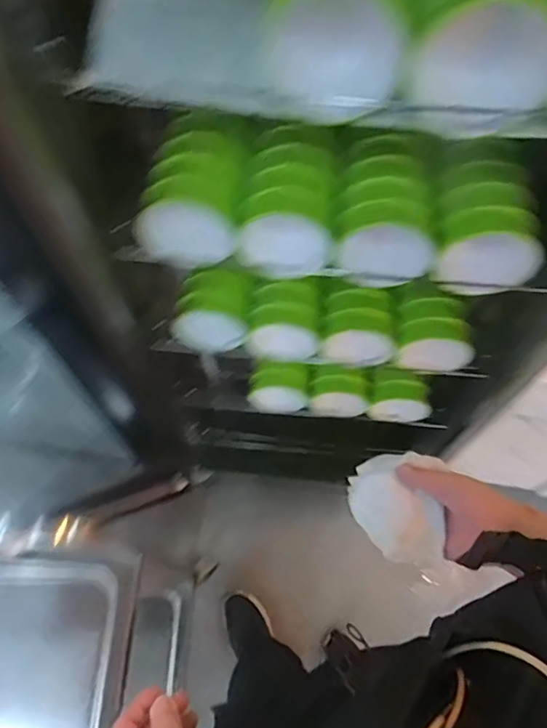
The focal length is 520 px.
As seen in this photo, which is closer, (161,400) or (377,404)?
(377,404)

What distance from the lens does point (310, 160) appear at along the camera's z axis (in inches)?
23.01

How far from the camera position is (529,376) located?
85.8 centimetres

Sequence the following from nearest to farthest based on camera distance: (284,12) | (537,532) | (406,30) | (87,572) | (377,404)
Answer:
(406,30) < (284,12) < (537,532) < (87,572) < (377,404)

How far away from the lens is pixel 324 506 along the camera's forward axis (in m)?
1.41

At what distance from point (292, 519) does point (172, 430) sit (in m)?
0.44

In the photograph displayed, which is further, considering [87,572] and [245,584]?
[245,584]

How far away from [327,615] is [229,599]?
25.9cm

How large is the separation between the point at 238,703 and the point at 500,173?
116.3 cm

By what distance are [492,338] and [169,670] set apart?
3.224 ft

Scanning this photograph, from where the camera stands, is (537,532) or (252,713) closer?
(537,532)

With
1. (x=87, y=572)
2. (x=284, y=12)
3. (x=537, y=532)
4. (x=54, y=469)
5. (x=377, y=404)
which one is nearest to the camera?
(x=284, y=12)

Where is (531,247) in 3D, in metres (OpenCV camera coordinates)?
(0.274, -0.124, 0.556)

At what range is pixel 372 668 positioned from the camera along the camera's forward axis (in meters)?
0.35

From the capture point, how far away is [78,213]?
0.53m

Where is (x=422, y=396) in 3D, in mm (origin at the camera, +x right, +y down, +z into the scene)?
(276, 60, 965)

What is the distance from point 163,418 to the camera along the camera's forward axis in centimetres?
119.4

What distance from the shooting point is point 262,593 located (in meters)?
1.38

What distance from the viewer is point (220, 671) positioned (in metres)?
1.25

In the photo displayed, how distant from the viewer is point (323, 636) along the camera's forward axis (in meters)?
1.34

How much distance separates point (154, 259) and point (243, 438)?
2.383ft

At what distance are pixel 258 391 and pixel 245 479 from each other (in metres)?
0.50

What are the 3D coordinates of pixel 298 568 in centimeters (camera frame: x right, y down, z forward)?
(6.7, 54.7, 139.7)
